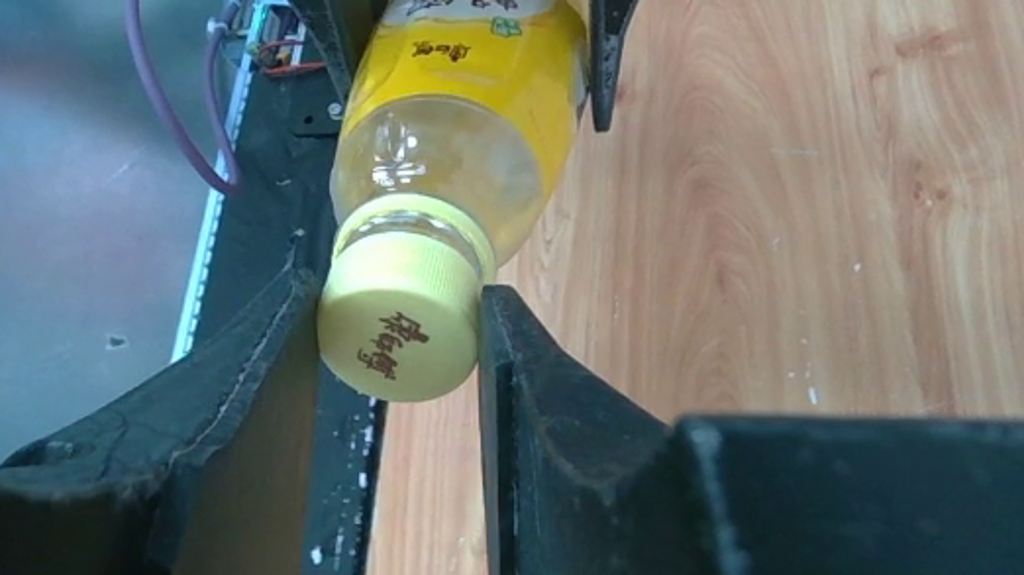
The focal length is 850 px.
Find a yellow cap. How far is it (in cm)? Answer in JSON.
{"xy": [403, 283], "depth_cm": 13.6}
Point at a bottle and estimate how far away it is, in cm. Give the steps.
Pixel: (467, 97)
Edge pixels: (347, 107), (553, 190)
Apparent span = √((553 − 347)² + (190 − 107)²) = 222 px
True span ≈ 5.1 cm
Distance = focal length × true span ÷ apparent span = 850 × 5.1 ÷ 222 = 19.5 cm
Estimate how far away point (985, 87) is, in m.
0.443
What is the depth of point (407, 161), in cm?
17.3
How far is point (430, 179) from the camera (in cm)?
16.9
